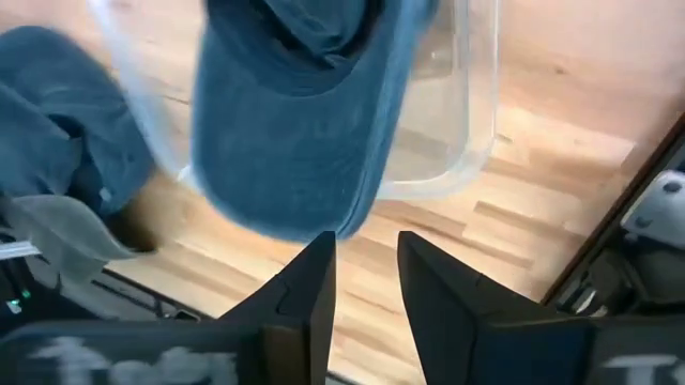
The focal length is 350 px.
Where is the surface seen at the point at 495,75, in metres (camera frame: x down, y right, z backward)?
(-0.089, 0.116, -0.260)

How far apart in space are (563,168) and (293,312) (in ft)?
0.944

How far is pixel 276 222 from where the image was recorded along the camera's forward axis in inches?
6.75

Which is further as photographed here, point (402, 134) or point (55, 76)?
point (55, 76)

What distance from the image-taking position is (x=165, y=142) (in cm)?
40.9

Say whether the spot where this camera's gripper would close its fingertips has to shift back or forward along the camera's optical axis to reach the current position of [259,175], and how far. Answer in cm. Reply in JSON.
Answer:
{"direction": "forward", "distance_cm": 7.5}

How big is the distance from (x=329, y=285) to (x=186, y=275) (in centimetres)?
52.1

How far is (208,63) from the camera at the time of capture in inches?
7.91

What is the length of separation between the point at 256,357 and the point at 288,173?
0.149m

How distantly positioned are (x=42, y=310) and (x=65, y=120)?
24.55 inches

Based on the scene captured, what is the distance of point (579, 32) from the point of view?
0.231 metres

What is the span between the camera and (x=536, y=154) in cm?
27.8

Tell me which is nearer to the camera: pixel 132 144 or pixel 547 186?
pixel 547 186

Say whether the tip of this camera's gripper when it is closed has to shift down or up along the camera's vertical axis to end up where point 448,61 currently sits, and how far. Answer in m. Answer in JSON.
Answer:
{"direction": "up", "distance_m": 0.120}

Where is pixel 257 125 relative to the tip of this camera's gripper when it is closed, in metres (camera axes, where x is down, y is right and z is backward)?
(-0.057, -0.057, -0.085)

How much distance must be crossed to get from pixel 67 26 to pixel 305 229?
1.318 ft

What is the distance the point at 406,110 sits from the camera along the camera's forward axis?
296 mm

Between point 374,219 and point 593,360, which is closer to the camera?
point 593,360

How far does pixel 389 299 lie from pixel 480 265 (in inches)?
4.68

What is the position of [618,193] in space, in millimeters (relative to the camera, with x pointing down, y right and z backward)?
(0, 218, -270)

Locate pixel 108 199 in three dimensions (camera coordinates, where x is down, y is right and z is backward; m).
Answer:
(0.008, -0.309, -0.458)

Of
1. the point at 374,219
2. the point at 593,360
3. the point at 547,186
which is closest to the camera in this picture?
the point at 593,360

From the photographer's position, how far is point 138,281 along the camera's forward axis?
23.40 inches

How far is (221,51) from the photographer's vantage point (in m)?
0.204

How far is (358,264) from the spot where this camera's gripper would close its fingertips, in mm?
300

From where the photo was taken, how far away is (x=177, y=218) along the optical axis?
47.2 cm

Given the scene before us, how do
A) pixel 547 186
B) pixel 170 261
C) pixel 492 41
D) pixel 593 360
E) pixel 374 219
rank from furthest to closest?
pixel 170 261, pixel 374 219, pixel 547 186, pixel 492 41, pixel 593 360
